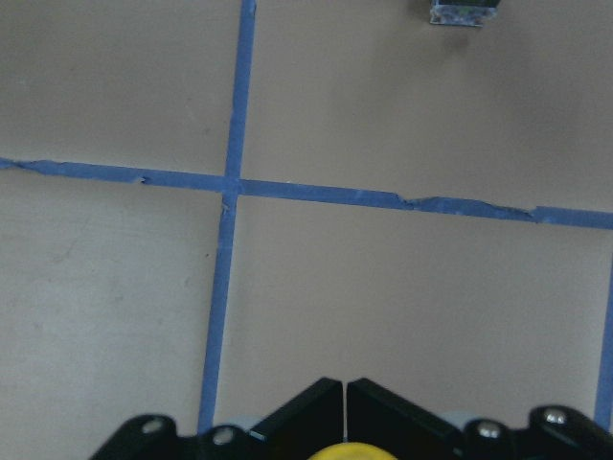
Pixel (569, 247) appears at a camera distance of 26.5 centimetres.
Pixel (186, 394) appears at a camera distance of 28.7 centimetres.
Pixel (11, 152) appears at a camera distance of 29.7 centimetres.
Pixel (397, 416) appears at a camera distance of 12.5 centimetres.
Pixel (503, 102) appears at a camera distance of 26.7 centimetres.
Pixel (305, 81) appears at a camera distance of 27.9 centimetres.
